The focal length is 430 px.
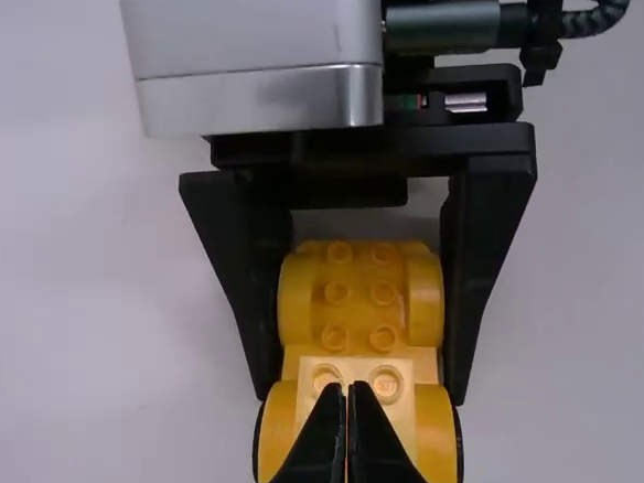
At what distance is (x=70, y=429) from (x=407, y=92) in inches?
6.51

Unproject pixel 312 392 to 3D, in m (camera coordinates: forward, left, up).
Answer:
(0.130, 0.003, -0.046)

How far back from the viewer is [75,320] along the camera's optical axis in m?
0.182

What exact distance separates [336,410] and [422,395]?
0.060 m

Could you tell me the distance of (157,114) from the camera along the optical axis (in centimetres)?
7.8

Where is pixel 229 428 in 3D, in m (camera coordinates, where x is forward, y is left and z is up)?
(0.154, 0.033, -0.067)

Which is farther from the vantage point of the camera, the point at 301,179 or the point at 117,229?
the point at 117,229

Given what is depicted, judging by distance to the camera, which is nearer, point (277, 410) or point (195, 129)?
point (195, 129)

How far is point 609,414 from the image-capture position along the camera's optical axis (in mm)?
144

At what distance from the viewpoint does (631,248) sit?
0.178 m

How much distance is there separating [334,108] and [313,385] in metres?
0.088

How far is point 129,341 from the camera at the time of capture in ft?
0.574

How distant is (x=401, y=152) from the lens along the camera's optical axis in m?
0.119

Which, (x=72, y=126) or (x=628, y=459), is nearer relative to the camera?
(x=628, y=459)

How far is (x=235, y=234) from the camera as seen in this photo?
0.439 feet

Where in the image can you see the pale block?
(388,406)

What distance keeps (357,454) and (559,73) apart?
256 millimetres

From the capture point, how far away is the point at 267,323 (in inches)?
5.67
